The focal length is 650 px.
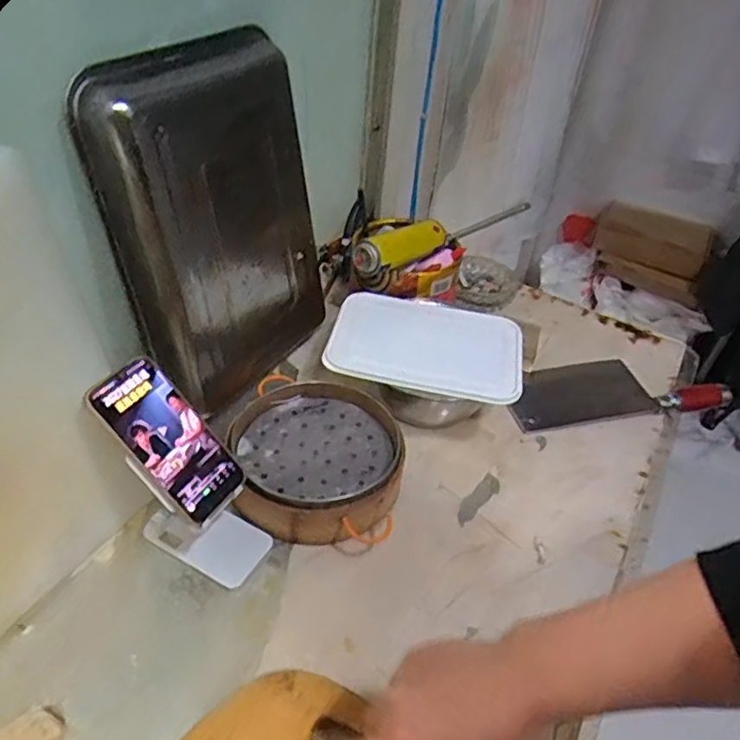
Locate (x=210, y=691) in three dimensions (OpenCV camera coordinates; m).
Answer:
(-0.125, 0.251, 0.509)

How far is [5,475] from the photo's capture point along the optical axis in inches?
20.91

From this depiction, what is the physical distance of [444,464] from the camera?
0.71m

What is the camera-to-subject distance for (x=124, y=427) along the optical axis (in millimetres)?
537

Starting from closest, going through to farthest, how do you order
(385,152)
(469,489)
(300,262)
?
(469,489)
(300,262)
(385,152)

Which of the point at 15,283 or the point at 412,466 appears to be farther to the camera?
the point at 412,466

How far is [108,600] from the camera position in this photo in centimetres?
55.7

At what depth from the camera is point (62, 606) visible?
1.805ft

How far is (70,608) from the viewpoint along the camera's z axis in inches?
21.67

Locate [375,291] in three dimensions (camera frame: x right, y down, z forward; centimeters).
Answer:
(0.7, -9.6, 80.3)

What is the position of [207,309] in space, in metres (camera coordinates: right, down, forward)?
(-0.161, -0.060, 0.646)

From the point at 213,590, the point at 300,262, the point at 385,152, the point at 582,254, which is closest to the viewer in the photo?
the point at 213,590

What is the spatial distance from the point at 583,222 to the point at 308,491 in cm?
146.5

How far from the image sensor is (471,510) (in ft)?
2.17

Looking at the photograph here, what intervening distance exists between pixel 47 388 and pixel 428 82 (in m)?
0.76

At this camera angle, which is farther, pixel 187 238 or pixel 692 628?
pixel 187 238

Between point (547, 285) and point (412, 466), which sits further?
point (547, 285)

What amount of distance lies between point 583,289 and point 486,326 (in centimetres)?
123.4

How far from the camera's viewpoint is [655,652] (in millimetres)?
357

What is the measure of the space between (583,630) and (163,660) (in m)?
0.34

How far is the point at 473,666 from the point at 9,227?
446 mm

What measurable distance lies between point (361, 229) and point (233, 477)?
15.78 inches

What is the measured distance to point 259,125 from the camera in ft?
2.19
